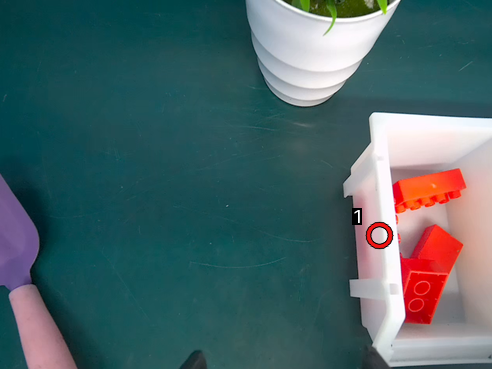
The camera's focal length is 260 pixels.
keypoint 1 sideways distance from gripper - Right 70 mm.
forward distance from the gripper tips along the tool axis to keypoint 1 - 94 mm.
